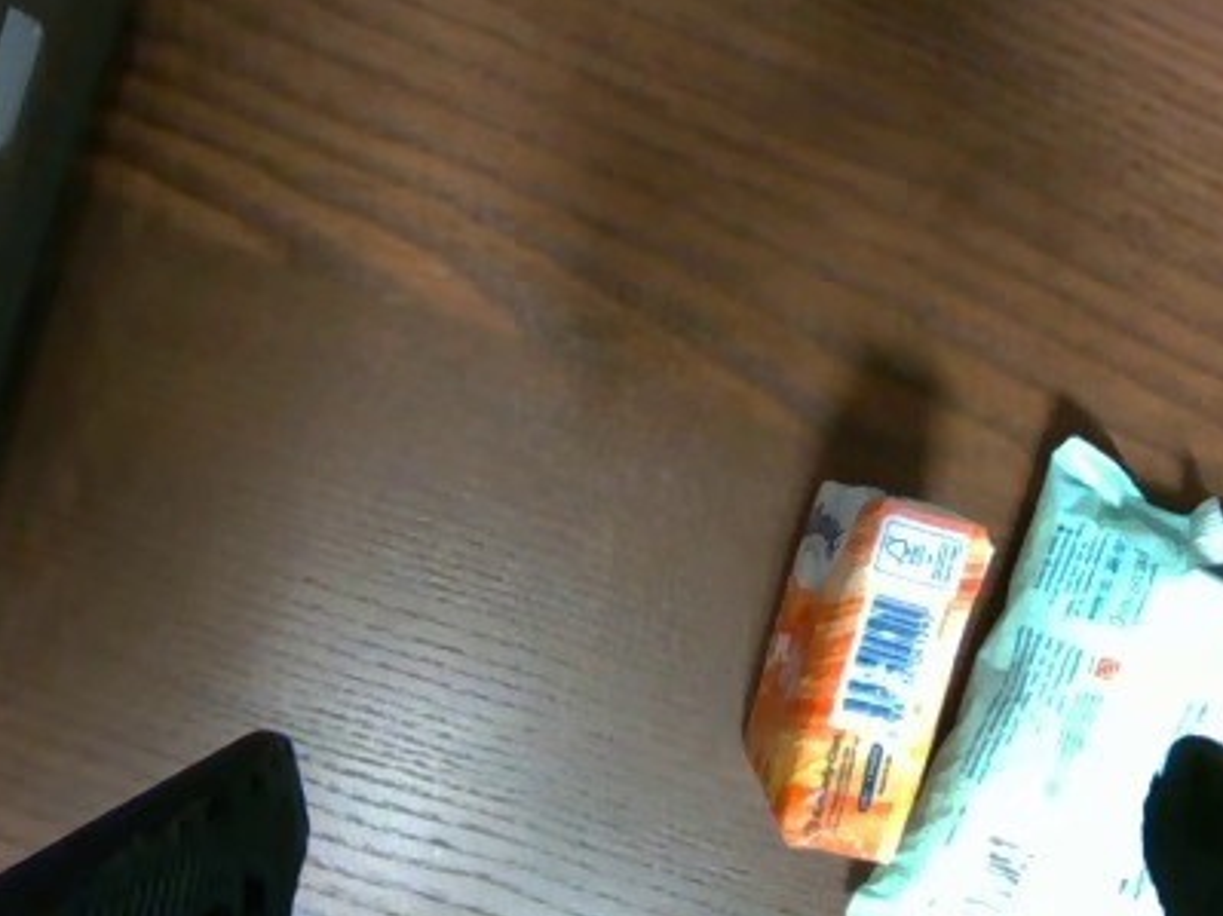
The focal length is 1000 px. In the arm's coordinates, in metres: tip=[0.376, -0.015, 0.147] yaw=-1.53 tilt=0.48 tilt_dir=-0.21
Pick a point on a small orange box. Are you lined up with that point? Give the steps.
Small orange box: at (890, 562)
Where the gripper would land: (635, 576)
Error right in the picture ≈ 0.049 m
Error up in the picture ≈ 0.010 m
Picture right, in the arm's axes = (cos(yaw), sin(yaw)) = (cos(-1.53), sin(-1.53)) = (0.041, -0.999)
Picture up, in the arm's axes = (-sin(yaw), cos(yaw)) = (0.999, 0.041)
Move = error right * picture right + error up * picture up = 0.049 * (0.041, -0.999) + 0.010 * (0.999, 0.041) = (0.012, -0.049) m
New position = tip + move = (0.376, -0.015) + (0.012, -0.049) = (0.388, -0.064) m
Length of the move = sqrt(0.012^2 + (-0.049)^2) = 0.050 m
Lined up (within 0.02 m)? 0.050 >= 0.02, so no
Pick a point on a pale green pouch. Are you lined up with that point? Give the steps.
Pale green pouch: at (1157, 644)
Where the gripper would land: (635, 576)
Error right in the picture ≈ 0.122 m
Error up in the picture ≈ -0.012 m
Picture right, in the arm's axes = (cos(yaw), sin(yaw)) = (cos(-1.53), sin(-1.53)) = (0.041, -0.999)
Picture up, in the arm's axes = (-sin(yaw), cos(yaw)) = (0.999, 0.041)
Move = error right * picture right + error up * picture up = 0.122 * (0.041, -0.999) + (-0.012) * (0.999, 0.041) = (-0.007, -0.122) m
New position = tip + move = (0.376, -0.015) + (-0.007, -0.122) = (0.369, -0.137) m
Length of the move = sqrt((-0.007)^2 + (-0.122)^2) = 0.122 m
Lined up (within 0.02 m)? 0.122 >= 0.02, so no
